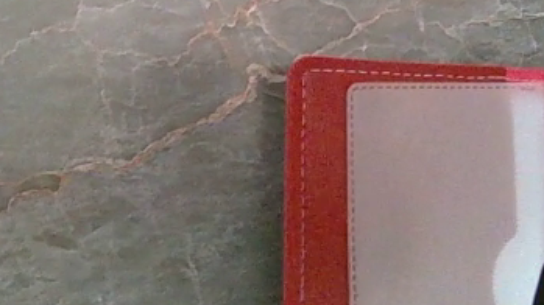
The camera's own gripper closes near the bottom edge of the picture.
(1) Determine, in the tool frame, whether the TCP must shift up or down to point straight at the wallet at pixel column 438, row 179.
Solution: down
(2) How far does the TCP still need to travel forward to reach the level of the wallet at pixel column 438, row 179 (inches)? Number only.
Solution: 2.3
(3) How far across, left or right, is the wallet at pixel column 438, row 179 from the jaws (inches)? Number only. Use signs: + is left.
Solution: -2.0
